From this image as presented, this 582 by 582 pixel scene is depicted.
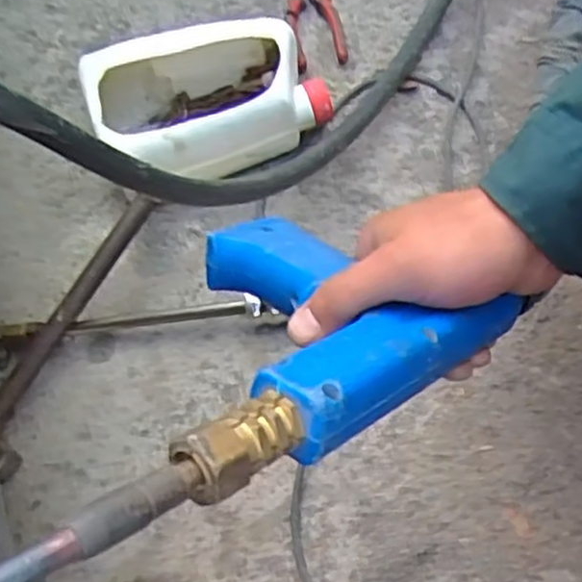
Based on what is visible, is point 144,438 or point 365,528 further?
point 144,438

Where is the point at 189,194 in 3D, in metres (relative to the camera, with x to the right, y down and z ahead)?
(-0.078, -0.074, 0.594)

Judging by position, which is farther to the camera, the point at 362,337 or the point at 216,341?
the point at 216,341

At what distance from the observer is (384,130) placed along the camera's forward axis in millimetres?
788

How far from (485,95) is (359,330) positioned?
56.3 cm

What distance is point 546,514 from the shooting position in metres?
0.590

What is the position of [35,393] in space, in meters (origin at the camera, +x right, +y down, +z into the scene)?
(-0.242, 0.101, 0.722)

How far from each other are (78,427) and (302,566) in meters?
0.253

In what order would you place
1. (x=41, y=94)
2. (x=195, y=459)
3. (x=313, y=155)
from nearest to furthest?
(x=195, y=459) → (x=313, y=155) → (x=41, y=94)

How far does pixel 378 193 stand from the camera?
759 millimetres

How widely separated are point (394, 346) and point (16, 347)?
0.525m

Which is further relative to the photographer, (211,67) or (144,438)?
(211,67)

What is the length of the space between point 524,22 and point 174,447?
75.2cm

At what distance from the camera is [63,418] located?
2.332ft

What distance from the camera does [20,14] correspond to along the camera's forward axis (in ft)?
3.185

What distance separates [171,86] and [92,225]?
0.175 m

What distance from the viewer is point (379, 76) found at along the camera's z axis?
0.829m

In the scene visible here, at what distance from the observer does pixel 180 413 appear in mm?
690

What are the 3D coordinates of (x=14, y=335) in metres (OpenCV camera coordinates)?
(-0.262, 0.045, 0.732)

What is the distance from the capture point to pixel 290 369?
283mm

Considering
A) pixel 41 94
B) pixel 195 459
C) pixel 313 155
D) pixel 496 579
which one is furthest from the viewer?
pixel 41 94

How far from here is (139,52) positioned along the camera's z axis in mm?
778

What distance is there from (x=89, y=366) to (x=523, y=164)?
0.524 meters
